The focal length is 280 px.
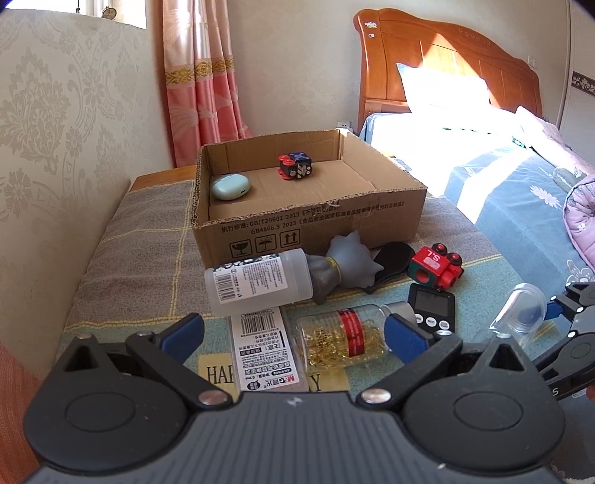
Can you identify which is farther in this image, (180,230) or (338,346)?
(180,230)

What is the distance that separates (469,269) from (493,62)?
200.2cm

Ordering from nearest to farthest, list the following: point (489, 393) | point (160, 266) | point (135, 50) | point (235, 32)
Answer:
point (489, 393)
point (160, 266)
point (135, 50)
point (235, 32)

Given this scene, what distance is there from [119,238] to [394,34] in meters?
1.593

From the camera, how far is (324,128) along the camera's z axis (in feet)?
4.978

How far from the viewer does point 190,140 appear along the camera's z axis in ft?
2.826

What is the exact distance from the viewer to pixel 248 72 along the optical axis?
3.994ft

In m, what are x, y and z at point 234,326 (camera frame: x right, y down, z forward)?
(-0.052, 0.068, 0.235)

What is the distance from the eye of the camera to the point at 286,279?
21.9 cm

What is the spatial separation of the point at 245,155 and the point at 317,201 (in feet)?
0.551

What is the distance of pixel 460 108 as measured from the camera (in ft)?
4.009

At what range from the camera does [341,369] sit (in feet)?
0.701

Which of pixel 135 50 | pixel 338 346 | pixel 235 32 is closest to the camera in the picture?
pixel 338 346

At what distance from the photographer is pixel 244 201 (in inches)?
14.63

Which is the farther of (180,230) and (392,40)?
(392,40)

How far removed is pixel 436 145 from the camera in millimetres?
961

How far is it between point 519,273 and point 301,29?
145.1 centimetres

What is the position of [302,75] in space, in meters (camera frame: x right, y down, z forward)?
(0.046, -0.946, 1.291)

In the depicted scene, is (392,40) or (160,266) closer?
(160,266)

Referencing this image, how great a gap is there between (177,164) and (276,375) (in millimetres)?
919

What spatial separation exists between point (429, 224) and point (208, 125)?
31.56 inches

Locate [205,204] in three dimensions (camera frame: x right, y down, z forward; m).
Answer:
(-0.109, -0.056, 0.329)

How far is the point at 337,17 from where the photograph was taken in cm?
108.9
